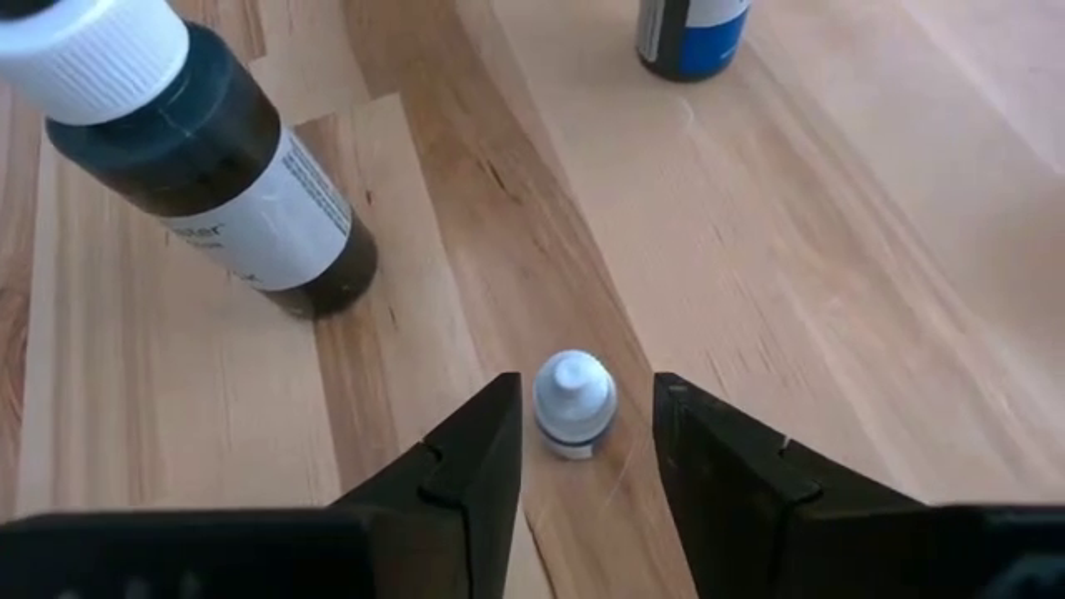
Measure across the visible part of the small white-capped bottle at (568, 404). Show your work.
Actual span: about 1.7 cm
Endpoints: (534, 404), (616, 404)
Span in the image = 616 - 534 = 82 px
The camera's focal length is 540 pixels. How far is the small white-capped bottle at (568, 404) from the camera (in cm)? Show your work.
Depth = focal length * actual span / span in the image = 540 * 1.7 / 82 = 11.2 cm
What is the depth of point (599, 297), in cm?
15.5
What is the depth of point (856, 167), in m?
0.166
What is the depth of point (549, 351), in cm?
15.0
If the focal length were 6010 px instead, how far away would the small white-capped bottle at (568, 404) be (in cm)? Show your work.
Depth = focal length * actual span / span in the image = 6010 * 1.7 / 82 = 124.6 cm
